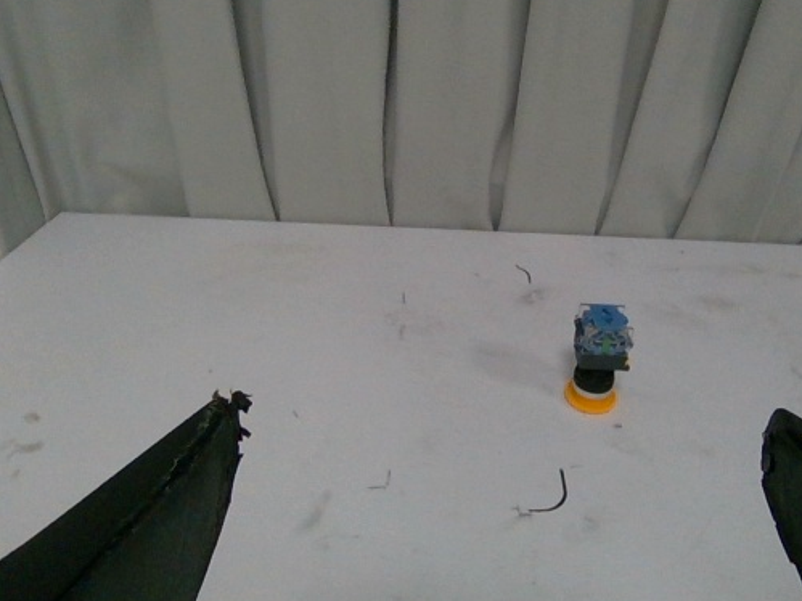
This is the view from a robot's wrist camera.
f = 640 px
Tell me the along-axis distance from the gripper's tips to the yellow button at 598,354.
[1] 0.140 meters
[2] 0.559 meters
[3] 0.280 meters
3
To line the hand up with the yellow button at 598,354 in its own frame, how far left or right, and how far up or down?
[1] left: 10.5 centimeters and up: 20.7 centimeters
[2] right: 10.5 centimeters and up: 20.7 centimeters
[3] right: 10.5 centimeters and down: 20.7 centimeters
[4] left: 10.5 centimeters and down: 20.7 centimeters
3
